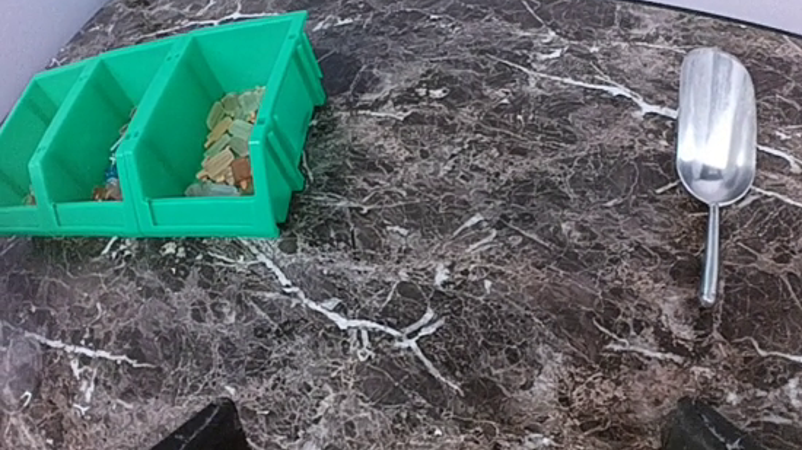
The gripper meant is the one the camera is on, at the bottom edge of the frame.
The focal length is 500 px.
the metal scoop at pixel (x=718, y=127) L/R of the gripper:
right
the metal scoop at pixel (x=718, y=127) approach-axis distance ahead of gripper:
0.220 metres
